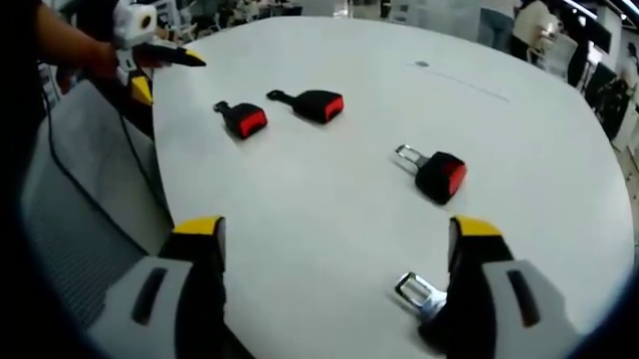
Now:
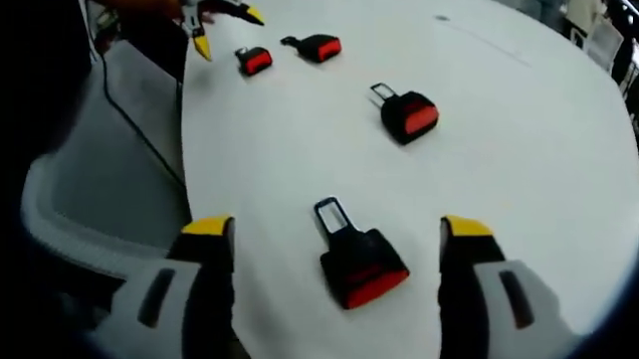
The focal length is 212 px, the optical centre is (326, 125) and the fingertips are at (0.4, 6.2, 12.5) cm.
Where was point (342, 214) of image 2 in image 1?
[423, 288]
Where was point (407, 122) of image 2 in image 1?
[450, 184]
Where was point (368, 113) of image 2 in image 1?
[397, 176]
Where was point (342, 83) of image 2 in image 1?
[355, 145]
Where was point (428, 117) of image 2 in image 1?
[462, 175]
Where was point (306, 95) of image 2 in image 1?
[322, 162]
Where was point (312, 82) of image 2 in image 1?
[322, 145]
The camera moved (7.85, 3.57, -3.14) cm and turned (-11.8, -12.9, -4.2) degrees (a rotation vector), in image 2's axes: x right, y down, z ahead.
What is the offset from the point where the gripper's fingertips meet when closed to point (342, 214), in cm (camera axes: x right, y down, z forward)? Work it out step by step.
Match in image 1: (423, 288)
Lens distortion: too large to triangulate
Estimated depth ≈ 15.8 cm
Right of the camera ≈ 1.3 cm
Down from the camera ≈ 7.1 cm
Offset = (right, down, depth) − fingertips = (1.3, 7.1, 15.8) − (0.4, 6.2, 12.5) = (0.9, 0.9, 3.3) cm
Between the fingers? no
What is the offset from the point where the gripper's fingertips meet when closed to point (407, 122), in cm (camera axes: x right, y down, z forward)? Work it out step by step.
Match in image 1: (450, 184)
Lens distortion: too large to triangulate
Estimated depth ≈ 18.5 cm
Right of the camera ≈ 7.5 cm
Down from the camera ≈ -0.3 cm
Offset = (right, down, depth) − fingertips = (7.5, -0.3, 18.5) − (0.4, 6.2, 12.5) = (7.1, -6.5, 6.0) cm
Between the fingers? no
